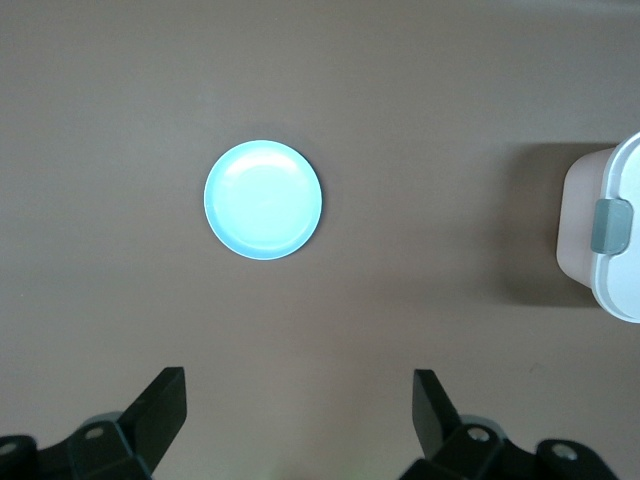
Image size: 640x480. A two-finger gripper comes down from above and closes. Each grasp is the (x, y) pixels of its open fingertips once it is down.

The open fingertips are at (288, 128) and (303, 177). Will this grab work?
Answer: No

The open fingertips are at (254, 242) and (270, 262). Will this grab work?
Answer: No

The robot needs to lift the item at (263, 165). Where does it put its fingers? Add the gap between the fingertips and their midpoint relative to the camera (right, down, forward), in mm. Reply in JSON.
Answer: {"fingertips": [[246, 137], [260, 187]], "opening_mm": 80, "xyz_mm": [-110, -128, 608]}

